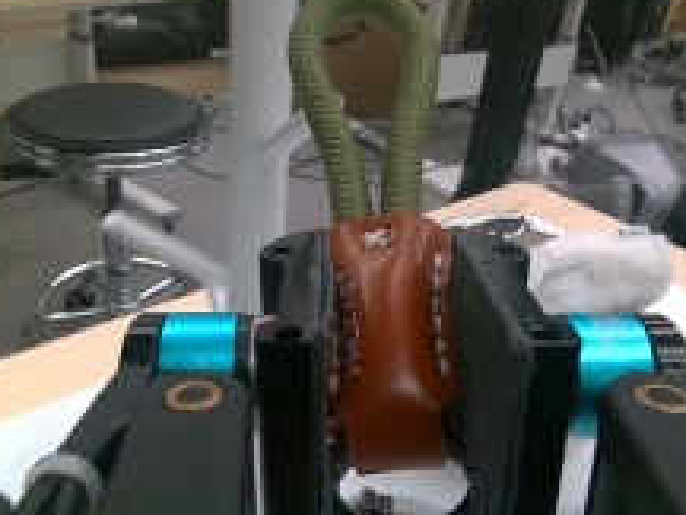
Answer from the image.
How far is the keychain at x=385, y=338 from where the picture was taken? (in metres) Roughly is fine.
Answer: Close to 0.1m.
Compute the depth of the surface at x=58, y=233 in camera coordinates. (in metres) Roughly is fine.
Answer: 1.8m.
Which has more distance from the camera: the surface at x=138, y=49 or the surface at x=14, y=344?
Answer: The surface at x=138, y=49 is further.
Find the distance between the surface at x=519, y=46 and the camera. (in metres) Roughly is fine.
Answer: The camera is 1.3m from the surface at x=519, y=46.
